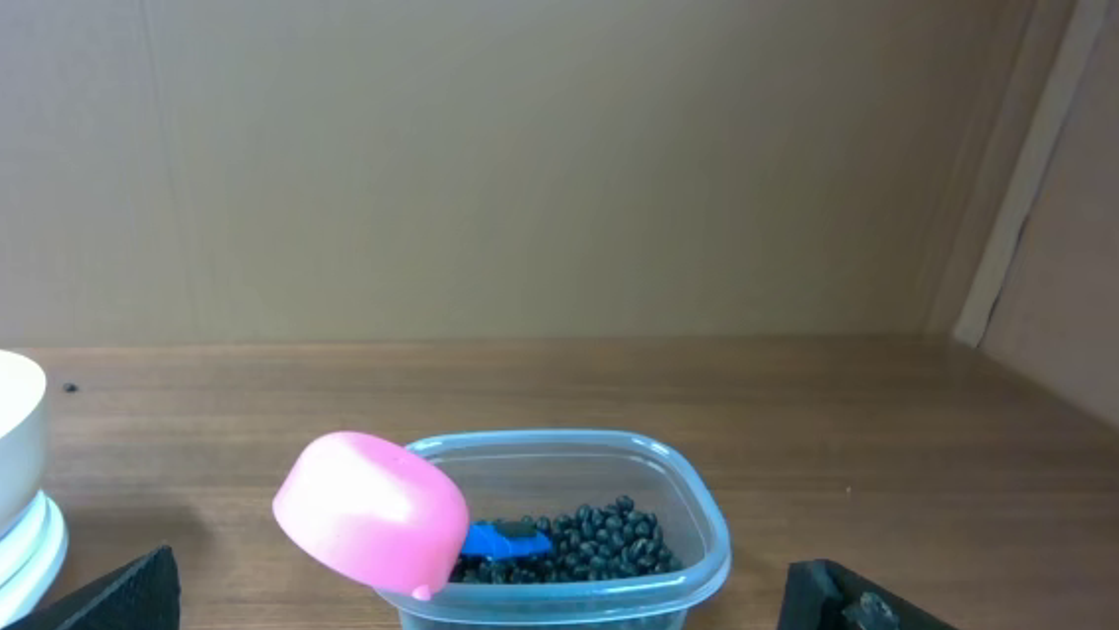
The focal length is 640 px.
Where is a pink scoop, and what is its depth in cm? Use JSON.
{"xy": [372, 514], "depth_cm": 21.7}
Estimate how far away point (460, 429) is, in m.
0.490
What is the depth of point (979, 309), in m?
0.644
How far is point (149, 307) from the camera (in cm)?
61.1
